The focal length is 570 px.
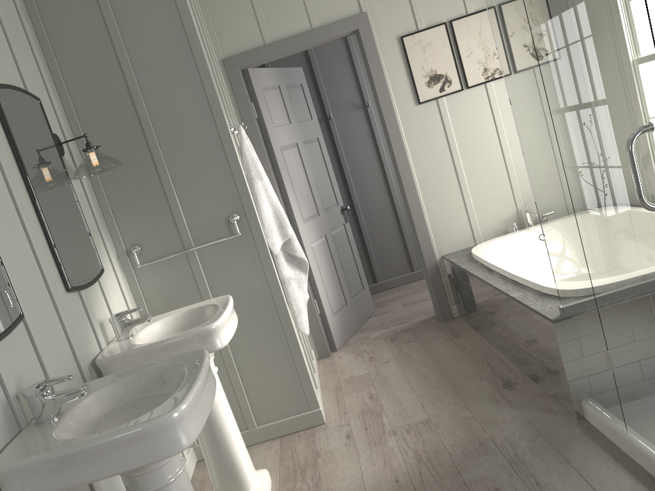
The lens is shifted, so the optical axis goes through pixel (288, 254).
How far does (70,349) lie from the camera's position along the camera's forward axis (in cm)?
212

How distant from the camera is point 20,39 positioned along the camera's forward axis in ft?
8.44

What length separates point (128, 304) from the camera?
2851mm

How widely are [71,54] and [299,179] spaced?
1.83 meters

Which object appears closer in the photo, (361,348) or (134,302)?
(134,302)

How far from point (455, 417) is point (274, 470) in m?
0.92

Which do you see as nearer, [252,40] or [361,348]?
[252,40]

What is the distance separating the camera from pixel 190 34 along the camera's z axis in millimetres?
2791

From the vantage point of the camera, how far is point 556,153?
197 centimetres

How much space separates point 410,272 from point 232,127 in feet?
9.46

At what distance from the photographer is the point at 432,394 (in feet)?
9.96

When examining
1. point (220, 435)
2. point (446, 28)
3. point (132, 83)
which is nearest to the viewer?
point (220, 435)

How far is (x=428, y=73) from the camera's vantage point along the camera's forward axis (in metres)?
3.80

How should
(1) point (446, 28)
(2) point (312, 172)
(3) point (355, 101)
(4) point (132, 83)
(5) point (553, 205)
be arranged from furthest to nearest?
(3) point (355, 101) → (2) point (312, 172) → (1) point (446, 28) → (4) point (132, 83) → (5) point (553, 205)

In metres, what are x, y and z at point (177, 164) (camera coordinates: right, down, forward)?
(-0.57, -0.46, 2.90)

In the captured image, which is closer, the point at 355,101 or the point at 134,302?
the point at 134,302

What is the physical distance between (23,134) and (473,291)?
8.52 ft

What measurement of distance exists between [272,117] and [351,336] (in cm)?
176

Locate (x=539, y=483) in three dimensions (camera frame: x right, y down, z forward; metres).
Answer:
(0.93, 0.85, 2.10)

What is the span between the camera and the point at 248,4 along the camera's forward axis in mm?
3743

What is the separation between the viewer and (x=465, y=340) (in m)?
3.61

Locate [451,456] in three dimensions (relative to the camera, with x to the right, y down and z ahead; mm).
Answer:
(705, 872, 2434)

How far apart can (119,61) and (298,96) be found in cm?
184
